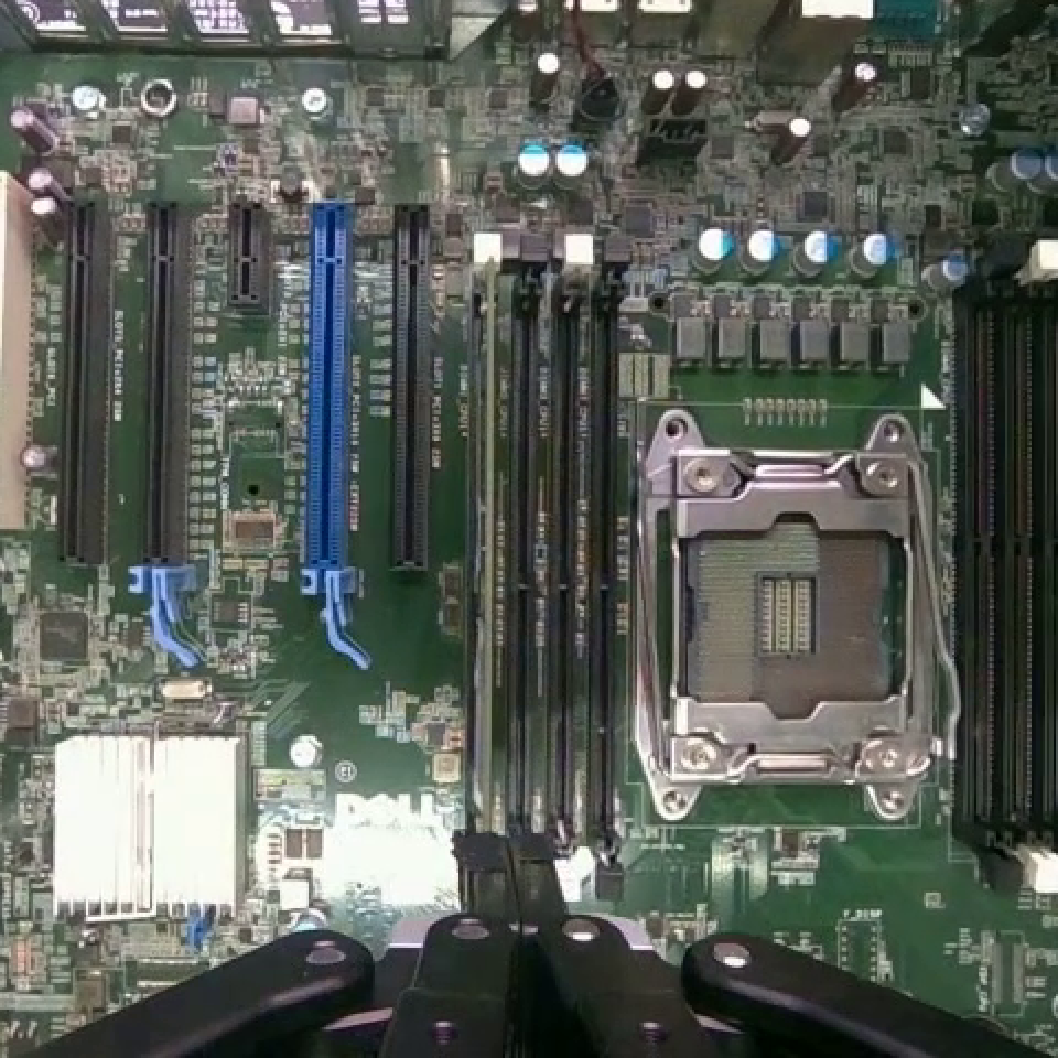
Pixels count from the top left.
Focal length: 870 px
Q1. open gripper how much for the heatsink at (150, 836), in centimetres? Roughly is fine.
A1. roughly 4 cm

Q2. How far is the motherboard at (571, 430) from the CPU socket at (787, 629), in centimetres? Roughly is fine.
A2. roughly 7 cm

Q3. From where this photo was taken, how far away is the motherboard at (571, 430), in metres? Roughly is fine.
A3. roughly 0.22 m

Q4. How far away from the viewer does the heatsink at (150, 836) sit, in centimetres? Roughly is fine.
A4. roughly 21 cm

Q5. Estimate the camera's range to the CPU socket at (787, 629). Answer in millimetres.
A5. roughly 219 mm

